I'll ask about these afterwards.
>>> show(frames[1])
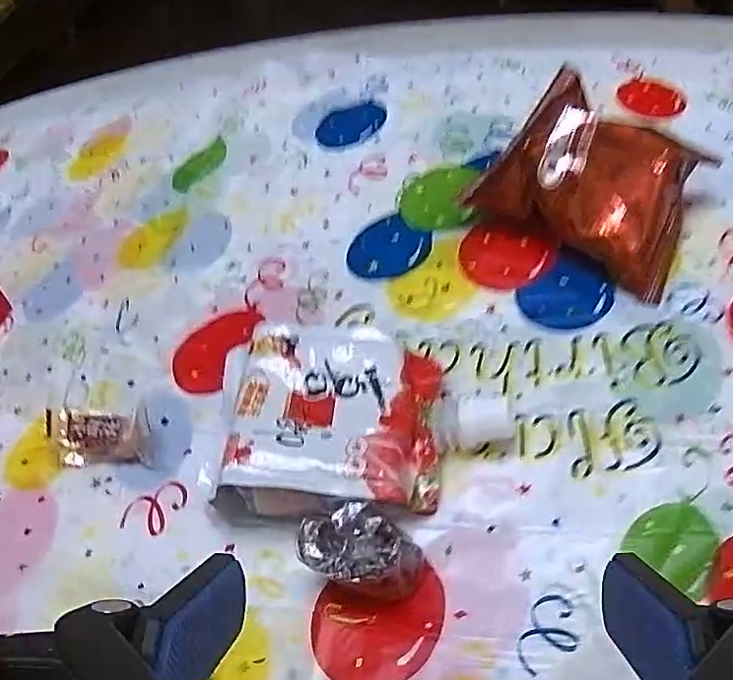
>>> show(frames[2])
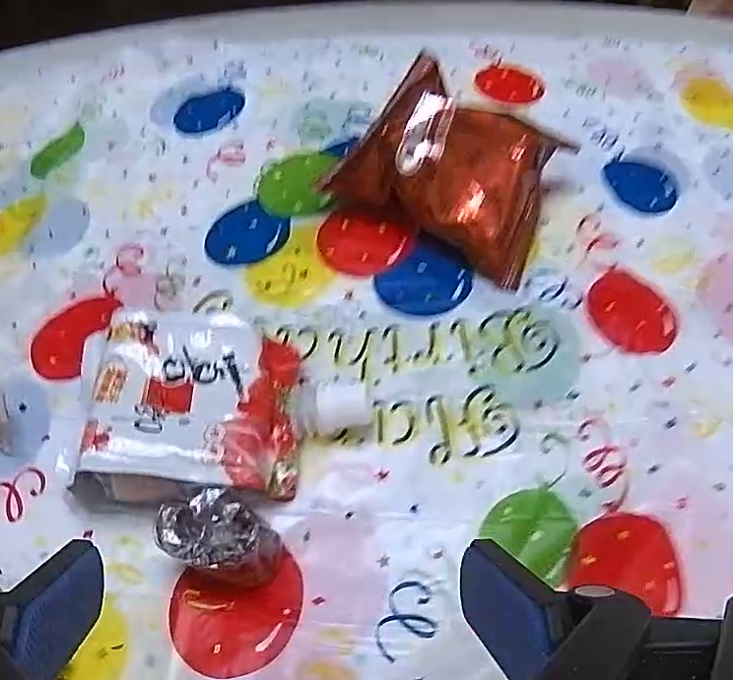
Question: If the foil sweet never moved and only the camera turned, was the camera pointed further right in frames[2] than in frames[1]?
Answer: yes

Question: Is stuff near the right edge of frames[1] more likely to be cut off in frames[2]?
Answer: no

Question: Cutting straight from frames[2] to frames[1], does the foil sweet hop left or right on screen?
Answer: right

